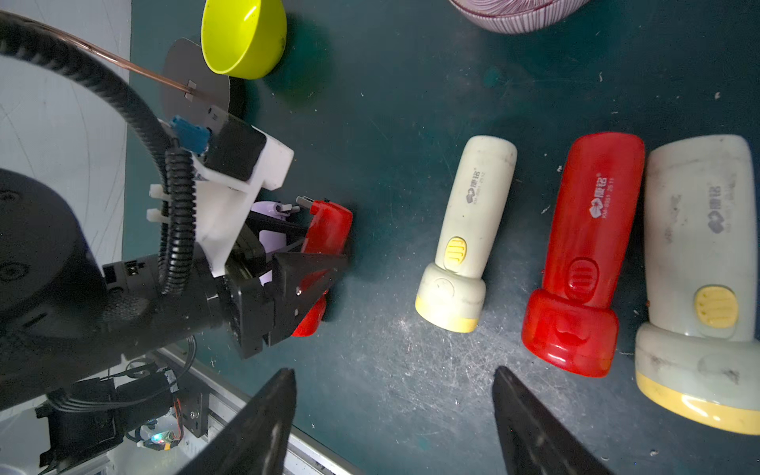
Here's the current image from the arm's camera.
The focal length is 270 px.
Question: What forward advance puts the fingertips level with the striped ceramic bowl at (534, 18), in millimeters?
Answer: It's 127mm.

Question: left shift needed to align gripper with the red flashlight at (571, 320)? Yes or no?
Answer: no

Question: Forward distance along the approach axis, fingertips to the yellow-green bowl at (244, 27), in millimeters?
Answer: Around 341mm to go.

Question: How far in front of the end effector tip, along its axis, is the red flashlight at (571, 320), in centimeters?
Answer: Still 4.5cm.

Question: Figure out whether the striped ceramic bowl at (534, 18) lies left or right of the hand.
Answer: Right, as far as I can tell.

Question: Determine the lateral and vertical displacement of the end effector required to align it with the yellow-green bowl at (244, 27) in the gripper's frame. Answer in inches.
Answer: You'd move 7.3in to the left and 6.1in up.

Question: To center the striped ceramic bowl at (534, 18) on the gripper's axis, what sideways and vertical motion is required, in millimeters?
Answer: Go 82mm to the right and 122mm up.

